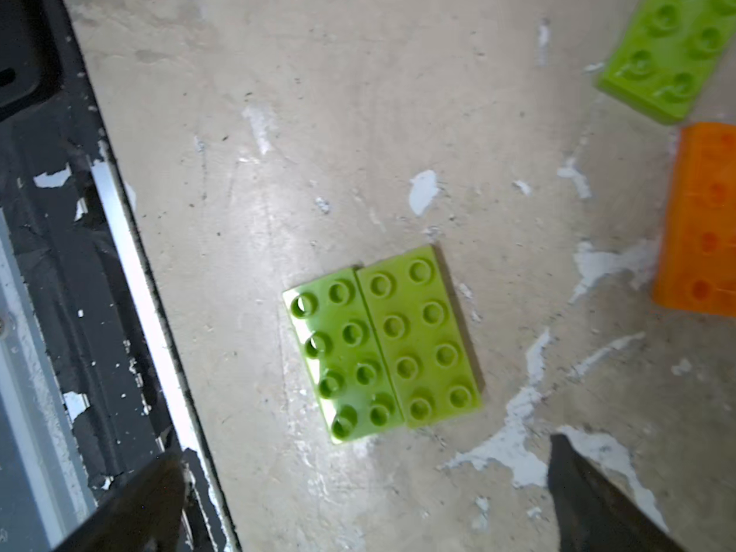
- the surface at (41, 346) / the surface at (499, 527) distance (cm): 22.2
- the surface at (357, 479) distance to camera (cm): 18.0
- lens-to-surface at (444, 482) distance (cm): 17.6
